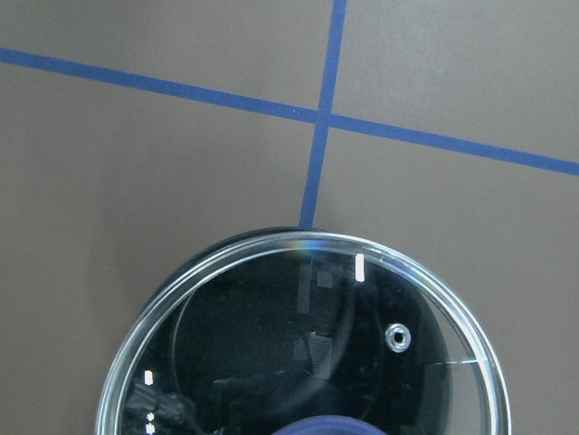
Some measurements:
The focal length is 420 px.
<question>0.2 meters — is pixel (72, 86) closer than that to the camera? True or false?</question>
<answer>false</answer>
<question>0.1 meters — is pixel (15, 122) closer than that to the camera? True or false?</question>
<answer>false</answer>
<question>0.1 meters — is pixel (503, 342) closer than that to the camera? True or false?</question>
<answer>false</answer>
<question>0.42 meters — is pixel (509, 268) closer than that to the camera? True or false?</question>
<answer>true</answer>
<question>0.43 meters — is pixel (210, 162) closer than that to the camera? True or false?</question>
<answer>true</answer>
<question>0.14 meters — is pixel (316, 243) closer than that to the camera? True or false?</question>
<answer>false</answer>
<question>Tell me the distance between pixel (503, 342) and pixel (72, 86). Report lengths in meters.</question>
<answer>About 0.367 meters, straight-line.</answer>
